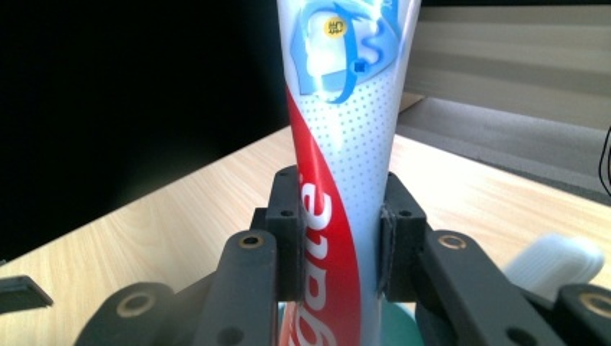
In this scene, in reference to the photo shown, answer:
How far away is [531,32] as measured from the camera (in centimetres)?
103.1

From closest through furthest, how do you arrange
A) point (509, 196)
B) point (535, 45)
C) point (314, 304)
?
point (314, 304) → point (509, 196) → point (535, 45)

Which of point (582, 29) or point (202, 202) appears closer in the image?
point (202, 202)

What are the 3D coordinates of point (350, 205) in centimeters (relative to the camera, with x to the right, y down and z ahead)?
(1.1, 0.8, 7.3)

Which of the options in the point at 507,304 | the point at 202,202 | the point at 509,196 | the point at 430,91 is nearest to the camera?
the point at 507,304

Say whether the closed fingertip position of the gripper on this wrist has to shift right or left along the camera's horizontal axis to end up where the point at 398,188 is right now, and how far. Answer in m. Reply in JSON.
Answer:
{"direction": "right", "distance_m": 0.018}

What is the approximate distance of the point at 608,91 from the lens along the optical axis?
95.2cm

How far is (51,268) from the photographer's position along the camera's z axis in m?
0.342

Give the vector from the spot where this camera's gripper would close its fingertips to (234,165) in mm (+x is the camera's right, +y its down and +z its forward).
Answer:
(-113, -17, 347)

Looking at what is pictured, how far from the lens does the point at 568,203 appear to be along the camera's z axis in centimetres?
30.2

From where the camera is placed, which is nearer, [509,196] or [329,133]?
[329,133]

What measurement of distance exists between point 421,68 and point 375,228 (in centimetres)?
146.7

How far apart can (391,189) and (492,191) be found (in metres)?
0.302

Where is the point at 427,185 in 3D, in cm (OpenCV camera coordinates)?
(14.1, 1.5, 36.0)

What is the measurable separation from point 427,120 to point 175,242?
4.728ft

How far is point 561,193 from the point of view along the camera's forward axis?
31.5 centimetres

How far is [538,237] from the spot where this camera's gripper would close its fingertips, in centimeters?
26.4

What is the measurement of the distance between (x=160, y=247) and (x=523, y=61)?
1266 millimetres

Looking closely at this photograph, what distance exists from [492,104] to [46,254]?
4.566 ft

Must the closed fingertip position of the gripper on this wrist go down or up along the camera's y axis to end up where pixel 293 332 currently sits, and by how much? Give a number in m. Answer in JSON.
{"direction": "down", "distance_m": 0.039}

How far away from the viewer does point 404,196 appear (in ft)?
0.277

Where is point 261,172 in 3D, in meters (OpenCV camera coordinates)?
(-0.060, 0.000, 0.435)

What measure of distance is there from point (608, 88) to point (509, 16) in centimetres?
37.3

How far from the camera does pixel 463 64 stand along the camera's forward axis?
1.233 meters

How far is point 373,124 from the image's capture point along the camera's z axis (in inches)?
2.69

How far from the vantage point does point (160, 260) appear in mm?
327

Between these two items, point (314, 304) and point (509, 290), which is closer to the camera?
point (509, 290)
